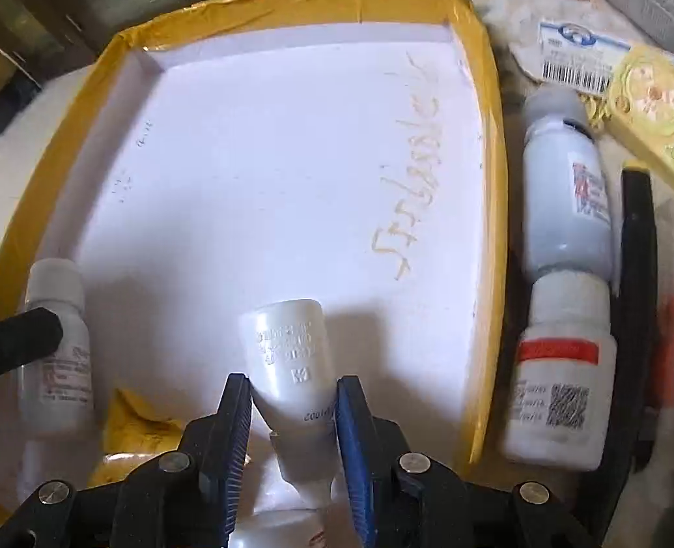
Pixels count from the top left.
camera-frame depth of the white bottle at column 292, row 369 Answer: 10.7 cm
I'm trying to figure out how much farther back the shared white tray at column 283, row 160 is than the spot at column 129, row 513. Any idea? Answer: 12.1 cm
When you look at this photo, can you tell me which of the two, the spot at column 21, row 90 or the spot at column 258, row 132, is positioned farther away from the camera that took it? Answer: the spot at column 21, row 90
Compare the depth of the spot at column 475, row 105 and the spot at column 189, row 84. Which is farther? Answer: the spot at column 189, row 84
